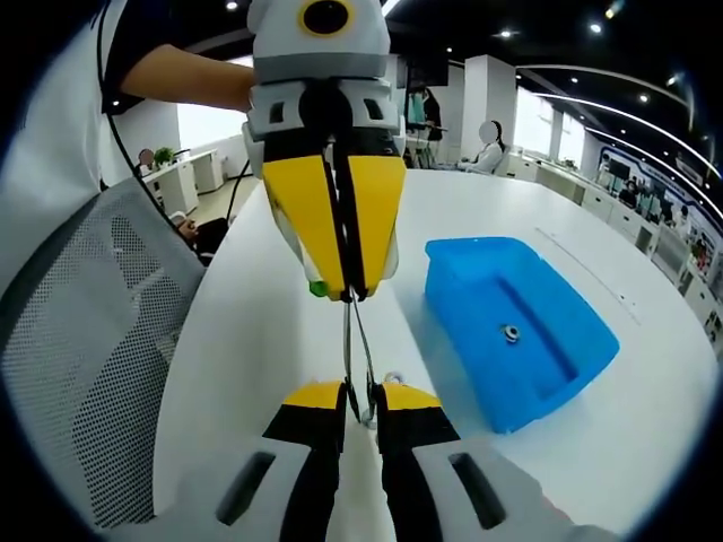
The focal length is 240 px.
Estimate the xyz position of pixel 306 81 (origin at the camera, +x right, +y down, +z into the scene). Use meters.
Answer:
(-0.033, -0.111, 0.100)

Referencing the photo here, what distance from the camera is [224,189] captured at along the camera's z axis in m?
3.32

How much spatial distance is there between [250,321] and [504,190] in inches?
29.46

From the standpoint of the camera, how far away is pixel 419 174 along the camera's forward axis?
663 mm

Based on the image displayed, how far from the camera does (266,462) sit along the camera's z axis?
0.05 meters

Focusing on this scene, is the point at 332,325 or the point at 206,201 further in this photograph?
the point at 206,201

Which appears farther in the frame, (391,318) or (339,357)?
(391,318)

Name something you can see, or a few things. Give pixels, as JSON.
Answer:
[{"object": "tweezers", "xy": [348, 350]}]

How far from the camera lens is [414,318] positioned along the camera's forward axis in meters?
0.20

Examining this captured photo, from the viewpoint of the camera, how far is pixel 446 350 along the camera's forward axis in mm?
175

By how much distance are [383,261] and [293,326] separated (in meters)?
0.14

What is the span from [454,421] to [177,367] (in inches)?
8.56

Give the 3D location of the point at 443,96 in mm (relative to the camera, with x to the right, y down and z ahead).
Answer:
(1438, -3258, 3246)

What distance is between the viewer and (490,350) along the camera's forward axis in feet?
0.42

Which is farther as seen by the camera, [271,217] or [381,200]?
[271,217]

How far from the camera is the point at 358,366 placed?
164 mm

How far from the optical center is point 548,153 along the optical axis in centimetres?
370.2

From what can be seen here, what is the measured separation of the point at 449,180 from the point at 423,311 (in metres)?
0.57
